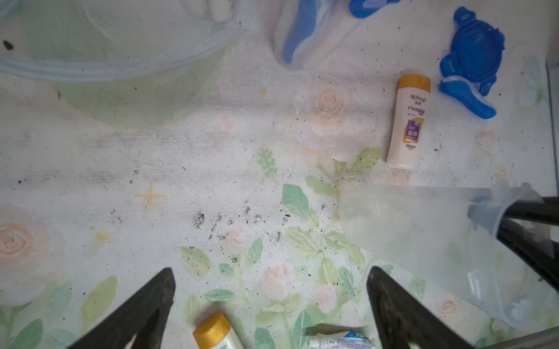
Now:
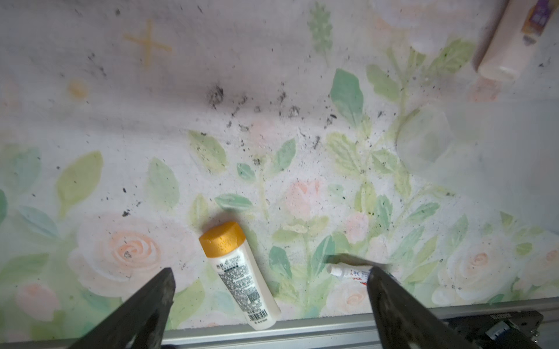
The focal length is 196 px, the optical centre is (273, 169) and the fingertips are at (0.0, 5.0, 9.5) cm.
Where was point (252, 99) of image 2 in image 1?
[225, 216]
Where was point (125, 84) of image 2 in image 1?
[135, 224]
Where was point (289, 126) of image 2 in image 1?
[255, 229]
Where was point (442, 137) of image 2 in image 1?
[377, 212]
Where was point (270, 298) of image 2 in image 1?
out of view
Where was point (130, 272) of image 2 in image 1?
out of view
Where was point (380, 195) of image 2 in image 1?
[339, 267]
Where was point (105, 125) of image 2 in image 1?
[120, 255]
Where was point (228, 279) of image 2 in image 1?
out of view
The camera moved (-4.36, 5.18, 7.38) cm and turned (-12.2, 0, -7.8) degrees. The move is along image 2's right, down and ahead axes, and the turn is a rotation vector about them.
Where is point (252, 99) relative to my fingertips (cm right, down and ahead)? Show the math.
Match in image 1: (225, 216)
Lens distortion: small, but non-square pixels can throw off triangulation
Depth ≈ 17.3 cm
Right of the camera ≈ -1.8 cm
Down from the camera ≈ -5.7 cm
Offset = (right, down, depth) - fingertips = (-1.8, -5.7, 17.3) - (0.0, 5.0, 9.5) = (-1.8, -10.7, 7.8) cm
Between the fingers? no
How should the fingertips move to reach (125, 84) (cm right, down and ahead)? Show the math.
Match in image 1: (135, 224)
Lens distortion: small, but non-square pixels can throw off triangulation
Depth ≈ 15.3 cm
Right of the camera ≈ -11.6 cm
Down from the camera ≈ -6.2 cm
Offset = (right, down, depth) - fingertips = (-11.6, -6.2, 15.3) - (0.0, 5.0, 9.5) = (-11.6, -11.2, 5.8) cm
Between the fingers? no
